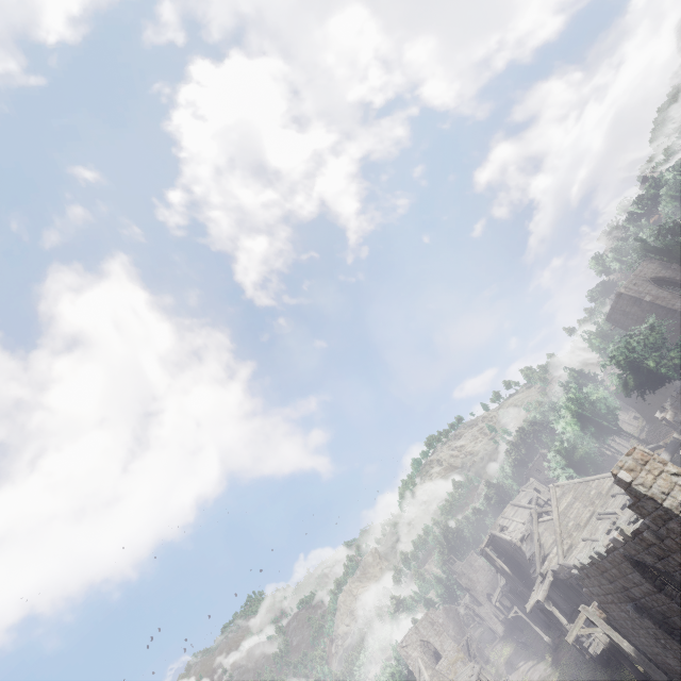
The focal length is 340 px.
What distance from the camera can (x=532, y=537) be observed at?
110 feet

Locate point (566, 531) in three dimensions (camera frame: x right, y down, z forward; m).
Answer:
(16.41, 13.87, 24.72)

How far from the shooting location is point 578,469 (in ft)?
119

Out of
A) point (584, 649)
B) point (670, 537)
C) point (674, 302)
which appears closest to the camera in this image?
point (670, 537)

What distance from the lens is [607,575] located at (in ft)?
47.5

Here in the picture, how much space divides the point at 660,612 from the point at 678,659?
3.85m

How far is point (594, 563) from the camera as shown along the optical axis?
1462 centimetres

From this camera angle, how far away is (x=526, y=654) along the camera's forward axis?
44.0 m

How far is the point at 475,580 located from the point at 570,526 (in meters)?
53.4

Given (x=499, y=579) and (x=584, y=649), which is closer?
(x=584, y=649)

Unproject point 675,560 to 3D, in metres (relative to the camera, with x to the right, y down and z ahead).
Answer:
(10.35, 6.80, 10.53)

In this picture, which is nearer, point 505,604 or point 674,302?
point 674,302

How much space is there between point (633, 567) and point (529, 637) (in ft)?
160

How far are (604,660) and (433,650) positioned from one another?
107 ft

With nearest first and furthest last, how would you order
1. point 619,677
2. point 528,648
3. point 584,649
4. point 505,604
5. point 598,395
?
point 619,677, point 584,649, point 598,395, point 528,648, point 505,604

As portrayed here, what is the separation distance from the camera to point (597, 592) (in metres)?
16.4

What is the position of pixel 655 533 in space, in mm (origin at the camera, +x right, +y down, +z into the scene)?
(9635, 5898, 10398)

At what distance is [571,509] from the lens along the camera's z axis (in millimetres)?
25375

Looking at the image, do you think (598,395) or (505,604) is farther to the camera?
(505,604)

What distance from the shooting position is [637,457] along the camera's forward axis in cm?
985

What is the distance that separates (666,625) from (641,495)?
908 cm

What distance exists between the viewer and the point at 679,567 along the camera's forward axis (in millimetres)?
10602

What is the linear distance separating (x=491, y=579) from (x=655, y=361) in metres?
58.9
